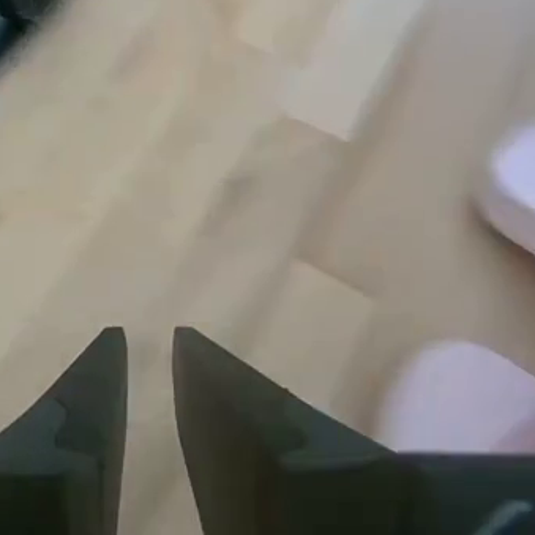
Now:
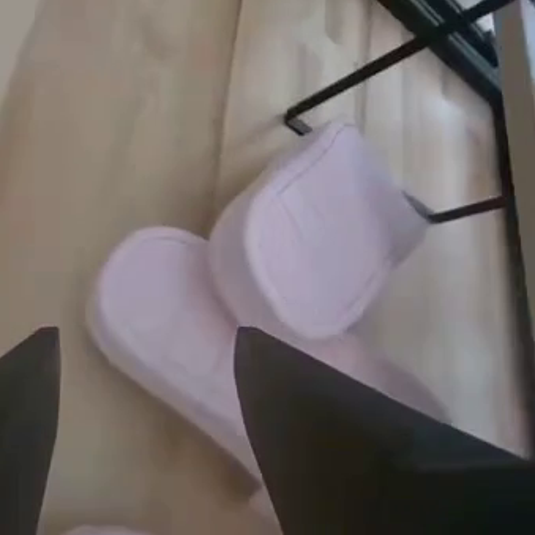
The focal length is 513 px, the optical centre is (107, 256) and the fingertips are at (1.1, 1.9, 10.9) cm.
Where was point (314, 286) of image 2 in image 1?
out of view
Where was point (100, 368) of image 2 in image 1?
[483, 238]
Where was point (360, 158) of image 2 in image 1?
out of view
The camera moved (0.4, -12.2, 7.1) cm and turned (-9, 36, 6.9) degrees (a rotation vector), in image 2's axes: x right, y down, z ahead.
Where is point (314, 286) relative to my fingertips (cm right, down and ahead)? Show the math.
Same point in image 1: out of view, so can't triangulate
Depth ≈ 22.0 cm
Right of the camera = (x - centre x) · depth / focal length = (314 - 107) · 22.0 / 513 = 8.9 cm
Down from the camera = (y - centre y) · depth / focal length = (286 - 256) · 22.0 / 513 = 1.3 cm
From the fingertips = (right, down, depth) - fingertips = (8.9, 1.3, 22.0) - (1.1, 1.9, 10.9) = (7.8, -0.6, 11.1) cm
Would the fingertips close on that exact spot? no
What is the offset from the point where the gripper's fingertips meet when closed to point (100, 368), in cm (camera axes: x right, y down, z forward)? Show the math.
Same point in image 1: (483, 238)
Lens distortion: small
Without the rotation = (483, 238) rotated by (9, -36, -6.9) degrees = (104, 146)
Parallax in y = 146 - 368 = -222 px
Pixels from centre = 146 - 256 = -110 px
Depth = (focal length · move down - pixels from centre · move ahead) / parallax = (513 · (-12.2) - (-110) · 7.1) / (-222) = (-6258.6 - (-781)) / (-222) = -5477.6 / (-222) = 24.7 cm
Right of the camera = (x - centre x) · depth / focal length = (100 - 107) · 24.7 / 513 = -0.3 cm
Down from the camera = (y - centre y) · depth / focal length = (368 - 256) · 24.7 / 513 = 5.4 cm
From the fingertips = (right, down, depth) - fingertips = (-0.3, 5.4, 24.7) - (1.1, 1.9, 10.9) = (-1.4, 3.5, 13.8) cm
Would the fingertips close on that exact spot? no
